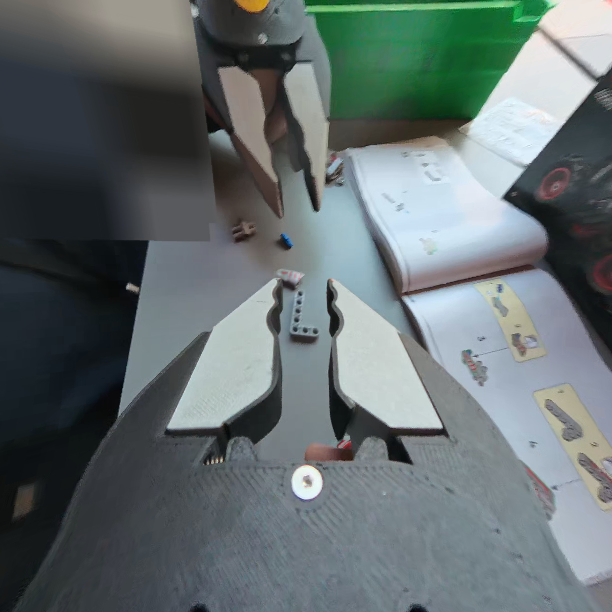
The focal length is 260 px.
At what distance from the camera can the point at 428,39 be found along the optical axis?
25.2 cm

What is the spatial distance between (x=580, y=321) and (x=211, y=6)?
0.353 m

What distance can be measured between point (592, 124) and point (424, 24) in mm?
175

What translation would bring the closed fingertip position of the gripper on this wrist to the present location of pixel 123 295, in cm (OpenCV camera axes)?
(-18.5, 0.3, 10.9)

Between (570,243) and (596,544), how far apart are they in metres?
0.206

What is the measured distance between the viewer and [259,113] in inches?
7.11

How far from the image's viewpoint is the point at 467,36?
9.81 inches

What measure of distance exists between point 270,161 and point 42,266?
0.611 ft

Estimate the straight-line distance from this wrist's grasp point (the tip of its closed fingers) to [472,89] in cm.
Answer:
33.1

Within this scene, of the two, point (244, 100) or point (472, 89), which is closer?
point (244, 100)

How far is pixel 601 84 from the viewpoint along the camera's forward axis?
0.176 meters

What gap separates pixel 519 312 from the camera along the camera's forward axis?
0.205 m

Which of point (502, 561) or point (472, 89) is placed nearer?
point (502, 561)

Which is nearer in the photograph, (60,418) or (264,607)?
(264,607)

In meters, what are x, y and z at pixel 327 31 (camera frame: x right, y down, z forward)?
(0.021, -0.266, 0.249)

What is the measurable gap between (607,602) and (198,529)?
0.241 meters

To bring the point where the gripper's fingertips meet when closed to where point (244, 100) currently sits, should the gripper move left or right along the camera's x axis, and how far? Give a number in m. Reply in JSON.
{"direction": "left", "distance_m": 0.042}

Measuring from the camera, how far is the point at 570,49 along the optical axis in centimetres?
39.5

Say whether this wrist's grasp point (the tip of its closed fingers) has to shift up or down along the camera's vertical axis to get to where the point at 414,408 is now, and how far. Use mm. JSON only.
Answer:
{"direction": "down", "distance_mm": 41}

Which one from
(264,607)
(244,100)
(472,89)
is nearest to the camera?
(264,607)

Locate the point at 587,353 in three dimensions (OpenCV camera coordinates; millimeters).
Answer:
(215, 36, 196)

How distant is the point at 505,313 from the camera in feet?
0.670

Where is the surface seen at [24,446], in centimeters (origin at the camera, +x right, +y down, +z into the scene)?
(-21.2, 10.5, 19.3)

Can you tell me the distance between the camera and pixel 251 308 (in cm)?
10.8

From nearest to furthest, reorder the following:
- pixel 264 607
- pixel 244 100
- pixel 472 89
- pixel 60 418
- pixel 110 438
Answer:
pixel 264 607 → pixel 110 438 → pixel 244 100 → pixel 60 418 → pixel 472 89

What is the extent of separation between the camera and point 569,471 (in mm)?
165

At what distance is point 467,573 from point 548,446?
19.7 cm
